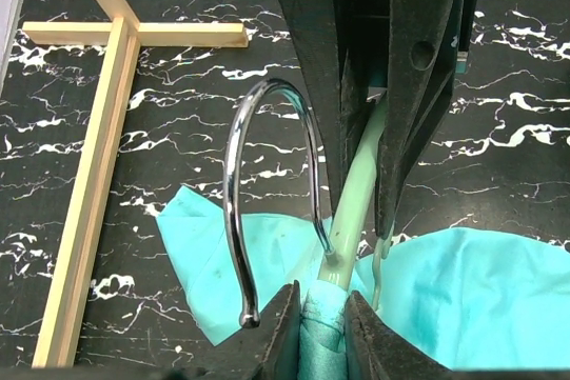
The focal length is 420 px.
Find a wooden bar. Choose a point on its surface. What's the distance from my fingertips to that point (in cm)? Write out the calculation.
Where the fingertips would meet: pixel (322, 300), depth ~ 14.9 cm
Wooden bar: pixel (66, 300), depth ~ 39.0 cm
Ahead = object depth - fingertip depth = 39.0 - 14.9 = 24.1 cm
Right of the fingertips ~ -24.7 cm
Down from the fingertips ~ 3.1 cm
Straight-line distance = sqrt(ahead**2 + right**2 + down**2) = sqrt(24.1**2 + (-24.7)**2 + 3.1**2) = 34.6 cm
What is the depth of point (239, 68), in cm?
47.4
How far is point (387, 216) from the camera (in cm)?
18.2
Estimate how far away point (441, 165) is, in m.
0.42
